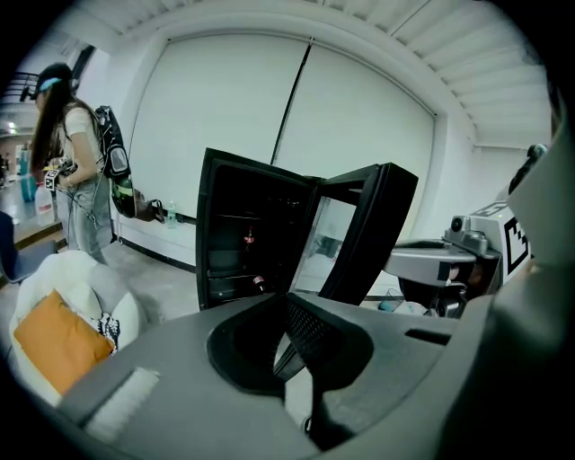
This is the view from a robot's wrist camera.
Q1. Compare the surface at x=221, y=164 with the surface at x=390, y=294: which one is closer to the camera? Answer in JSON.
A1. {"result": "surface at x=221, y=164"}

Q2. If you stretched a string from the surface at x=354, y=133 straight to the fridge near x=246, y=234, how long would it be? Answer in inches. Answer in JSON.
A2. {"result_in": 50.6}

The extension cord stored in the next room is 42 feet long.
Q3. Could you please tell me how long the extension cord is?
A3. The extension cord is 42 feet long.

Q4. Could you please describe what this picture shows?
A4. A fisheye view of a bright white room shows a black cabinet, like a small fridge, with its door open, a person with long hair standing on the left, and a pale chair with an orange cushion.

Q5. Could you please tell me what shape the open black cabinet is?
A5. The cabinet is boxy and roughly rectangular.

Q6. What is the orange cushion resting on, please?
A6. On the pale padded chair

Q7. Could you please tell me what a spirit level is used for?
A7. A spirit level is used to check whether a surface is perfectly horizontal or vertical.

